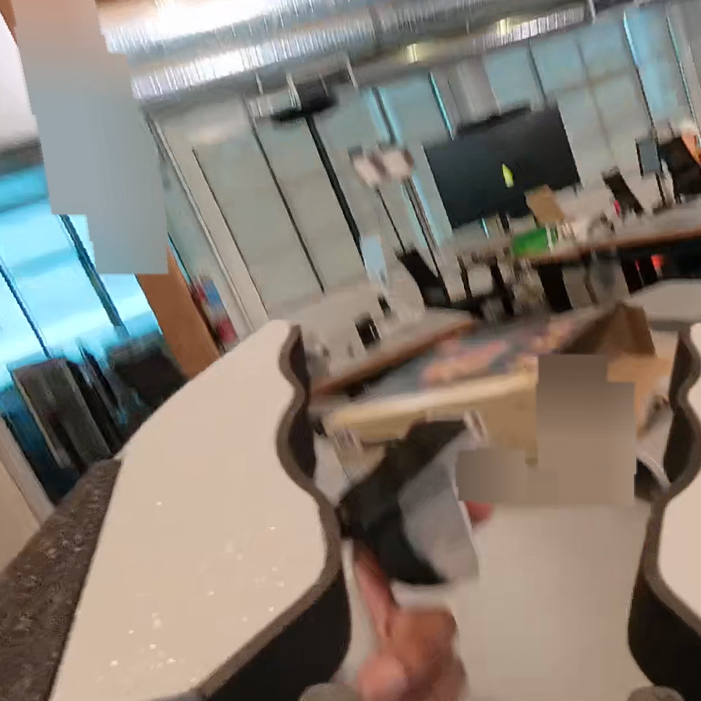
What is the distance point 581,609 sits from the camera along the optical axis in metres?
0.343

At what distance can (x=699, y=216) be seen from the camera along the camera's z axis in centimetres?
262.3

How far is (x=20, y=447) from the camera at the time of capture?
4918 millimetres

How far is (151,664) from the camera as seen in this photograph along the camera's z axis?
0.223 ft

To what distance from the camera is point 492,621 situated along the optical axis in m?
0.375

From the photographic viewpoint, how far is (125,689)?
0.066 m
